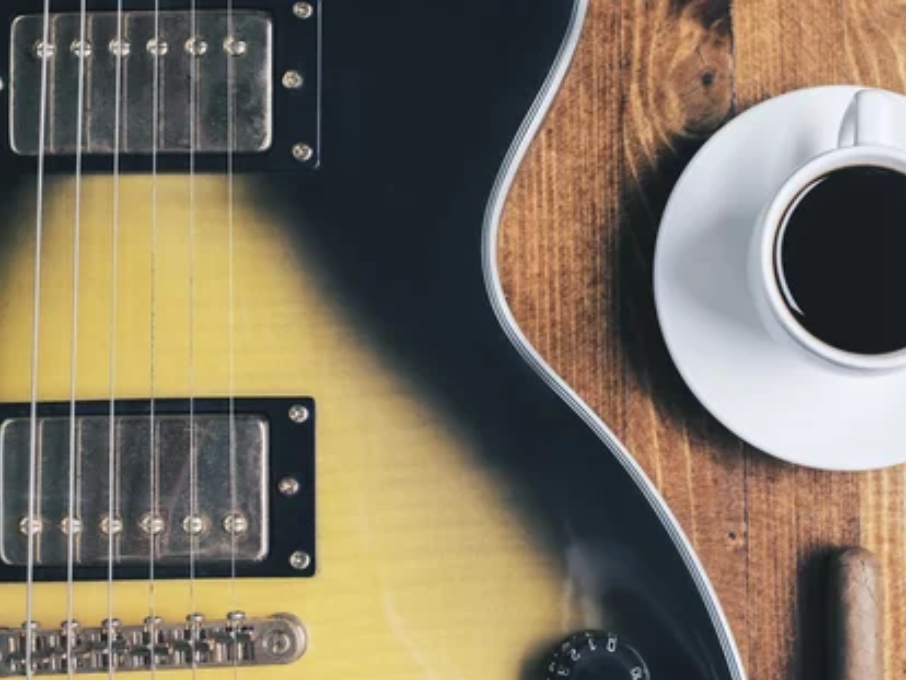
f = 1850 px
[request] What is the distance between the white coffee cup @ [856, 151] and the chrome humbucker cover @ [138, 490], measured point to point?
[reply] Approximately 0.207 m.
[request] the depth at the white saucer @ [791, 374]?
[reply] Approximately 0.499 m.
